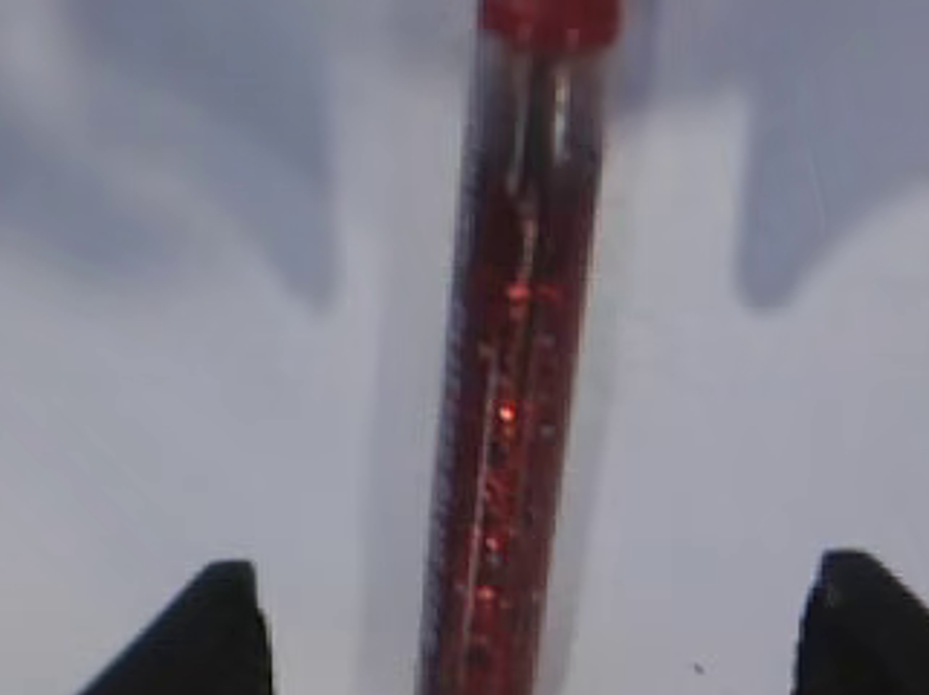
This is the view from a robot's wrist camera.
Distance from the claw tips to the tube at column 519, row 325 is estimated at 3.6 cm.
